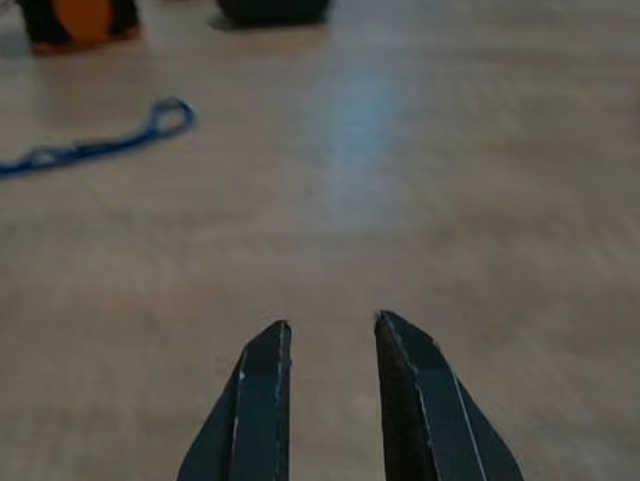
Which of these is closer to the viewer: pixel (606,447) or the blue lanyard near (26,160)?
pixel (606,447)
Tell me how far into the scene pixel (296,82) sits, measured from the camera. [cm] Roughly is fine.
39
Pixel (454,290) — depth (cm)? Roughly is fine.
24
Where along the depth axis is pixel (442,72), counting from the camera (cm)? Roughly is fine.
41
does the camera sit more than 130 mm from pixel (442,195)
yes
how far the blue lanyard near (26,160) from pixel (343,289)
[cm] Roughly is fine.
19
